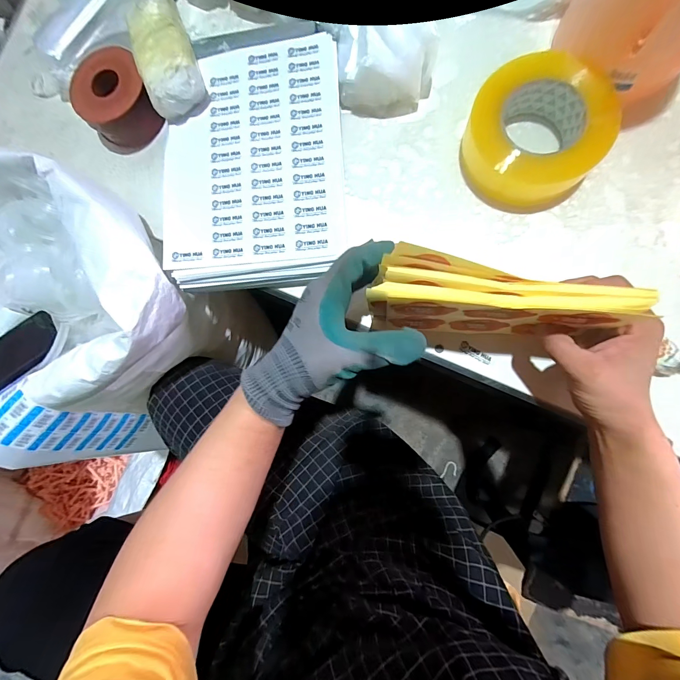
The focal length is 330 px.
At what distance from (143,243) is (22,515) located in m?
1.206

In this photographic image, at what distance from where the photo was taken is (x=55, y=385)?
1.213 ft

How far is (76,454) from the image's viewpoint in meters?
0.470

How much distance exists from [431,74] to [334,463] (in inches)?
18.92

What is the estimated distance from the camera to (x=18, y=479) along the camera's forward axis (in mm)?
1053

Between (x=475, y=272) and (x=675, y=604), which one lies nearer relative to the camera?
(x=475, y=272)

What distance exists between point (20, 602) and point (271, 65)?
736mm

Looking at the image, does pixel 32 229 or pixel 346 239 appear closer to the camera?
pixel 346 239

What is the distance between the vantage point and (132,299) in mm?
344

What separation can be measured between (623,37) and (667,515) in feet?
1.450

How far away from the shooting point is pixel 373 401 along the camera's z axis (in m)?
0.847

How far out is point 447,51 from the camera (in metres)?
0.383

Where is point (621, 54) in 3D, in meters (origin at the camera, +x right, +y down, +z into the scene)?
(0.279, -0.283, 0.332)

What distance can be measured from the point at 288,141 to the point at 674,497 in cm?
49.4

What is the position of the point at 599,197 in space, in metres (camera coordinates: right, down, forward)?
(0.282, -0.155, 0.364)

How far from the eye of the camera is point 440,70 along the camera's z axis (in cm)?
39.1

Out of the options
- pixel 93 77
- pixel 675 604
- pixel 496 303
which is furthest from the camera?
pixel 93 77

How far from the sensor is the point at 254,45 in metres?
0.396

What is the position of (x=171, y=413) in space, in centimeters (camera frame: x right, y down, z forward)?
(-23.0, 10.0, 45.6)

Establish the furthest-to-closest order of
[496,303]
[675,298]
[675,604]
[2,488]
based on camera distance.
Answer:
[2,488]
[675,298]
[675,604]
[496,303]

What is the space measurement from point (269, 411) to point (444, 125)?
1.246 feet

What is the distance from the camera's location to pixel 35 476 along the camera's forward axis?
106.6 cm

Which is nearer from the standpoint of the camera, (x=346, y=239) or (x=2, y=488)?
(x=346, y=239)
